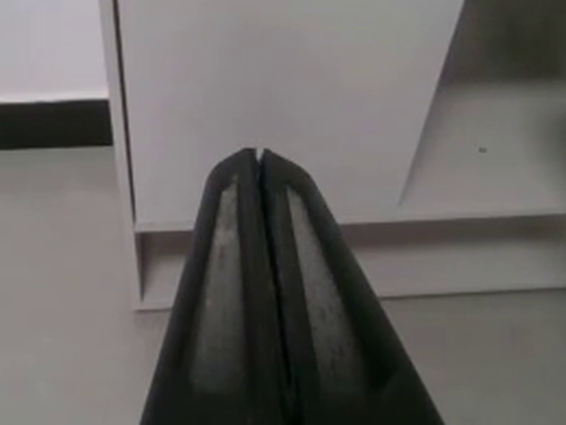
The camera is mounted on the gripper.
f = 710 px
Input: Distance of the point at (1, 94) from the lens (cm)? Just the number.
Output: 64.6
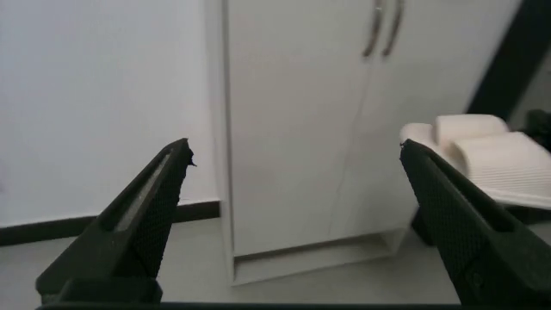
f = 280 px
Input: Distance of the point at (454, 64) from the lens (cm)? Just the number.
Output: 43.0
